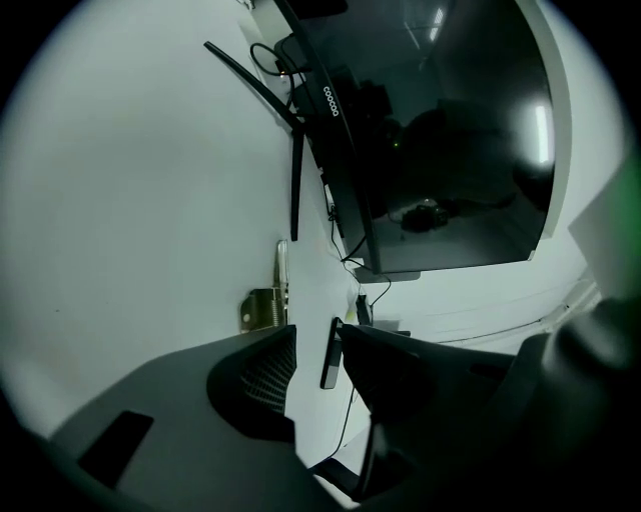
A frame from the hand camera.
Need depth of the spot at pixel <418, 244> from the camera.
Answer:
Approx. 23 centimetres
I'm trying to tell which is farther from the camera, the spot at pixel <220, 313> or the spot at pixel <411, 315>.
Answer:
The spot at pixel <411, 315>
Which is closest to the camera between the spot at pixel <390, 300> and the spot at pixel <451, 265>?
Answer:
The spot at pixel <451, 265>
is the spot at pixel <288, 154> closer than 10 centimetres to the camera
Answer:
No
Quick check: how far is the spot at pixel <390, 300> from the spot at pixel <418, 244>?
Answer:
Approx. 62 centimetres
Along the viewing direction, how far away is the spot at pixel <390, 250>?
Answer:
Approx. 26 centimetres
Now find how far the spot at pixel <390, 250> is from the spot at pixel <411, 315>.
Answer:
Approx. 80 centimetres
